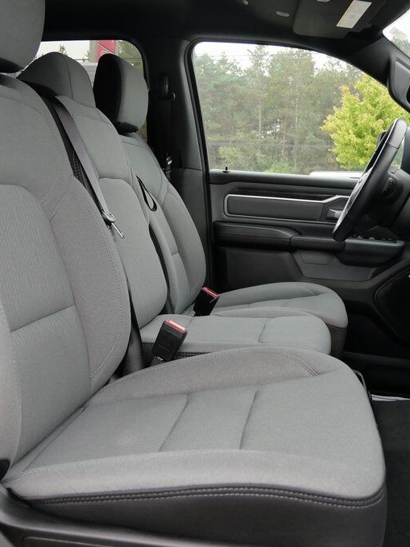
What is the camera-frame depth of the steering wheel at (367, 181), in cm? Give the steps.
Edge pixels: (405, 121), (340, 241)
Physical span across the line of sight ≈ 38.9 cm
Span in the image = sqrt((405 - 340)^2 + (241 - 121)^2) = 136 px
Focal length ≈ 570 px
Depth = focal length * physical span / span in the image = 570 * 38.9 / 136 = 163.0 cm
